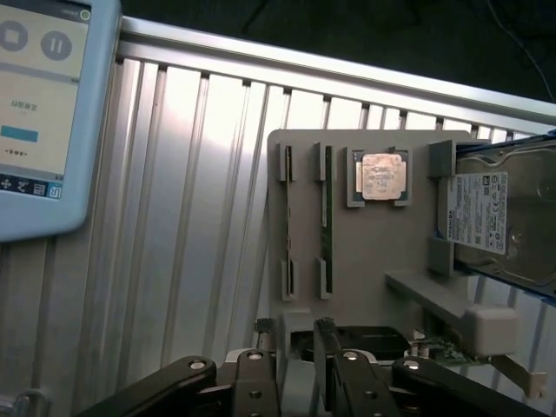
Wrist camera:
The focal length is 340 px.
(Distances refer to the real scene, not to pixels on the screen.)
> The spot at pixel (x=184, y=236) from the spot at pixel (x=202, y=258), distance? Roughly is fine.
approx. 3 centimeters
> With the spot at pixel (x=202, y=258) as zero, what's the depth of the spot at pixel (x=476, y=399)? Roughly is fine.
approx. -25 centimeters
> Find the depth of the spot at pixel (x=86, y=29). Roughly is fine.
approx. 29 centimeters
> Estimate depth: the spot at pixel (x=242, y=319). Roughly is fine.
approx. 34 centimeters
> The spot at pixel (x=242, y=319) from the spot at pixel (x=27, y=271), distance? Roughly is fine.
approx. 21 centimeters
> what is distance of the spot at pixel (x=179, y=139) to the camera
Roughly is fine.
approx. 33 centimeters
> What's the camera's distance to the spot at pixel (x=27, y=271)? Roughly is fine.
approx. 32 centimeters
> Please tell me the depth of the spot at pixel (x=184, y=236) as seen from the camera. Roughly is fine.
approx. 33 centimeters
